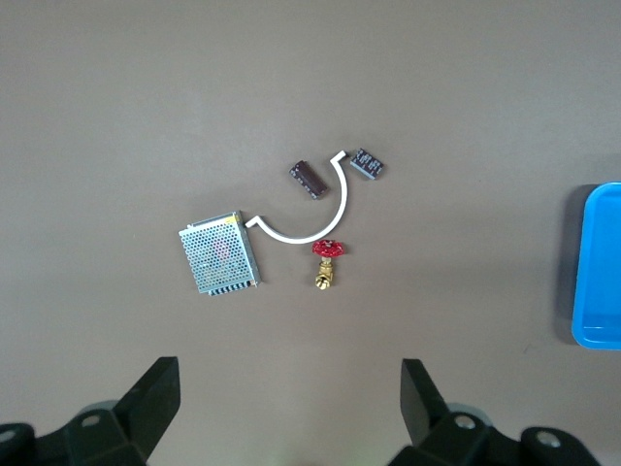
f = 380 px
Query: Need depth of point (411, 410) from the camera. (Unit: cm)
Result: Looks like 13 cm.
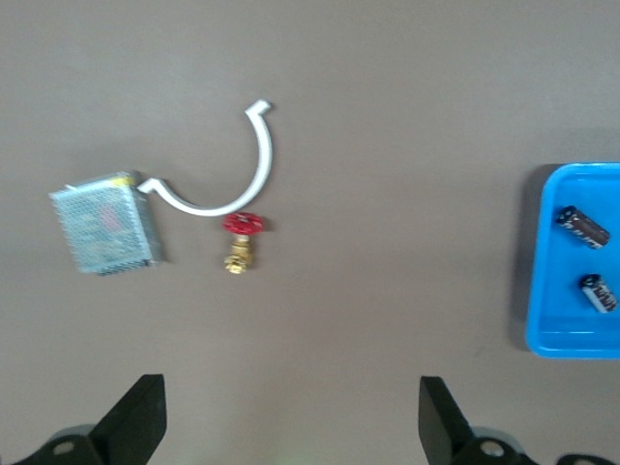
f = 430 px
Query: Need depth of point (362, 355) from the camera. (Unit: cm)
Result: Looks like 62 cm.
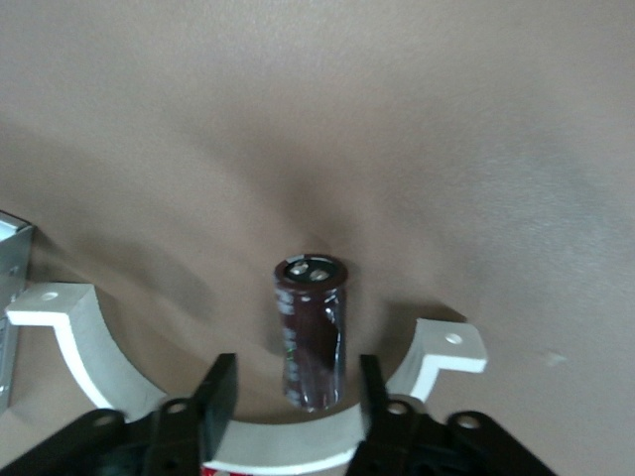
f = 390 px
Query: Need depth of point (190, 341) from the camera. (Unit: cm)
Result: Looks like 19 cm.
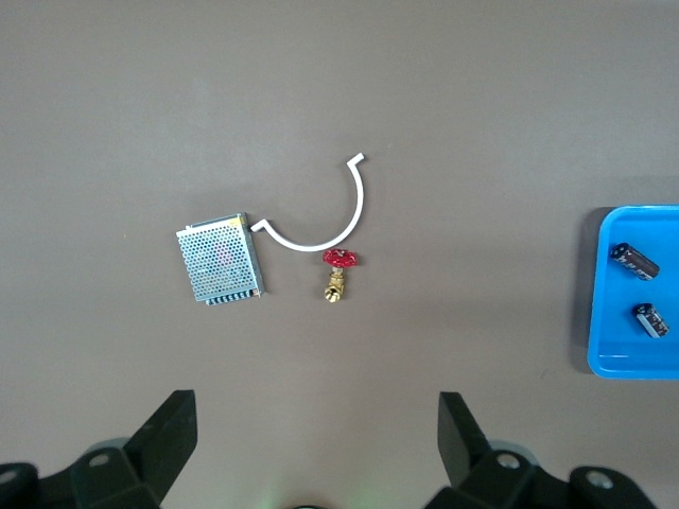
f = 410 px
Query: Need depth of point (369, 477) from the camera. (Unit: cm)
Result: Looks like 70 cm.
